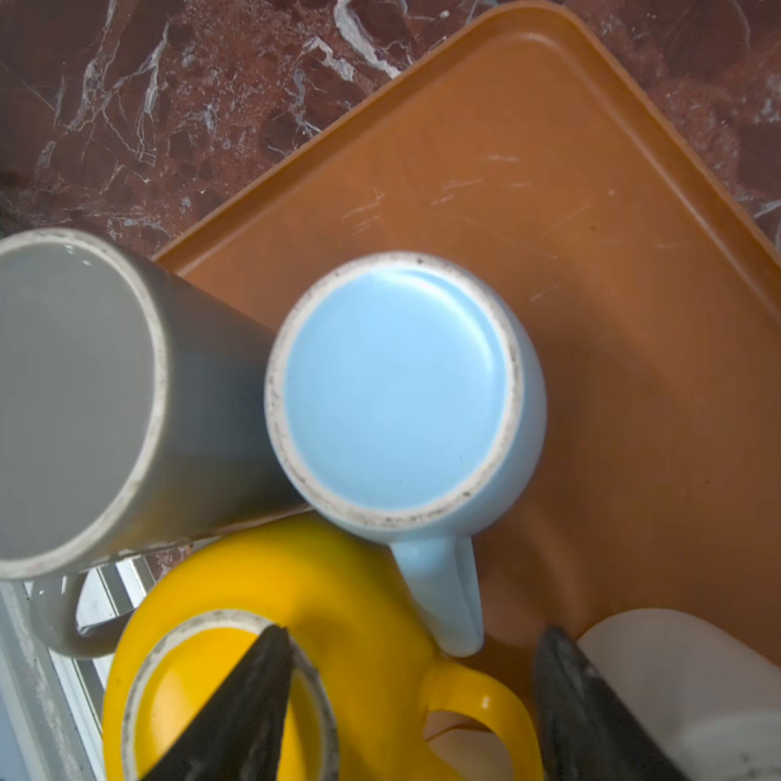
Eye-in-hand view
Are my finger tips less than 10 centimeters off from the orange tray located at (677, 337)? Yes or no? -> No.
Are the gripper and the yellow mug located at (340, 594) aligned to within 3.3 centimeters? Yes or no? -> Yes.
